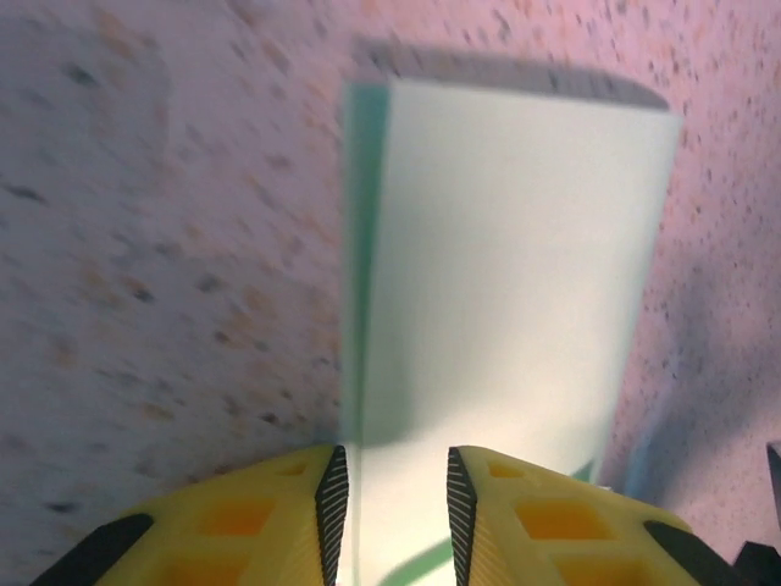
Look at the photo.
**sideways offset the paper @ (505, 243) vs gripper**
Right by 23 millimeters.

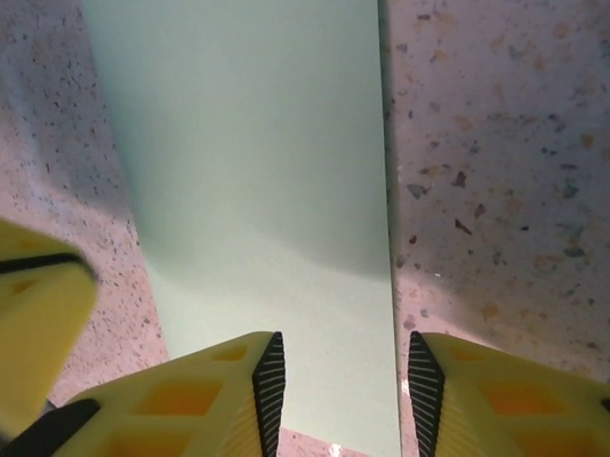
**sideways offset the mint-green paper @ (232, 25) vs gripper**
Left by 28 millimeters.

